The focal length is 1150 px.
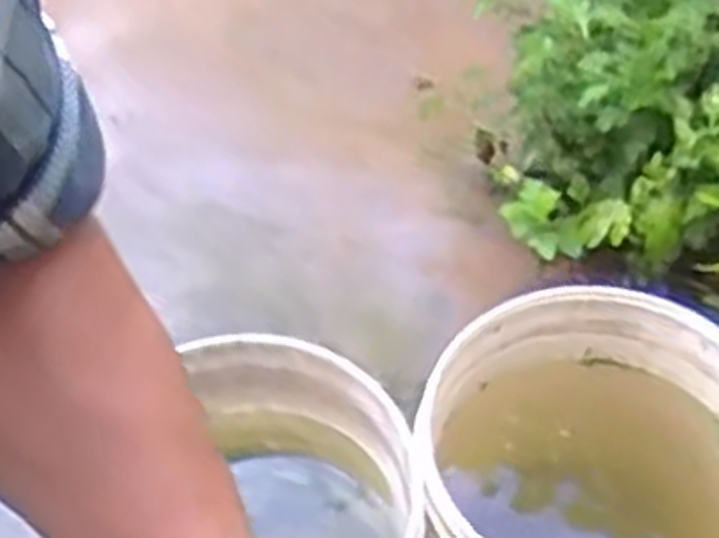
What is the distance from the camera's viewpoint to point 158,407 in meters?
0.394

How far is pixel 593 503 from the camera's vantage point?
113.6 cm

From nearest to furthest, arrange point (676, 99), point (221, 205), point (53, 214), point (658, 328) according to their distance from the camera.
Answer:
point (53, 214), point (658, 328), point (676, 99), point (221, 205)

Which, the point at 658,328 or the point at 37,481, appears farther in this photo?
the point at 658,328

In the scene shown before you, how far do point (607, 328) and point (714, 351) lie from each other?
0.098m

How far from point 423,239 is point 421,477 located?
69.2cm

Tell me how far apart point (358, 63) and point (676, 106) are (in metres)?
0.711

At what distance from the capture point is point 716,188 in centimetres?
114.5

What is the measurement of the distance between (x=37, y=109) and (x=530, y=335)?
787 mm

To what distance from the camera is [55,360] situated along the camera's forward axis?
1.250 feet

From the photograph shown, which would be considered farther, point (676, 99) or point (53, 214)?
point (676, 99)

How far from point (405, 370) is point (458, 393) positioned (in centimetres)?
38.1

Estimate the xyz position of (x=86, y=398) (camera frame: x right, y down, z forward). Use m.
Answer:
(-0.092, 0.044, 0.385)

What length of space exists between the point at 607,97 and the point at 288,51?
729mm

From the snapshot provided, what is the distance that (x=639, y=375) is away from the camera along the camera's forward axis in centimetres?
106.4

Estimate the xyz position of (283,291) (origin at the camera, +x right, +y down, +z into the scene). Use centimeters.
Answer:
(-10.4, 3.1, 156.5)

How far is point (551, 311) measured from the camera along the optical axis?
104.4 cm

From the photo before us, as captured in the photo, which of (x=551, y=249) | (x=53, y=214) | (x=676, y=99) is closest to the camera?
(x=53, y=214)

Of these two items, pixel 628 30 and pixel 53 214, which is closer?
pixel 53 214

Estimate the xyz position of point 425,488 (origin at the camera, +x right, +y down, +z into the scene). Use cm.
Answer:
(5.3, 17.7, 92.3)

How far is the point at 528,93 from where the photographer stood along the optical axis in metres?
1.366

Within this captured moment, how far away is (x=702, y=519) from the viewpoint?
3.450 feet

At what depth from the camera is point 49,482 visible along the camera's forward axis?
394 mm
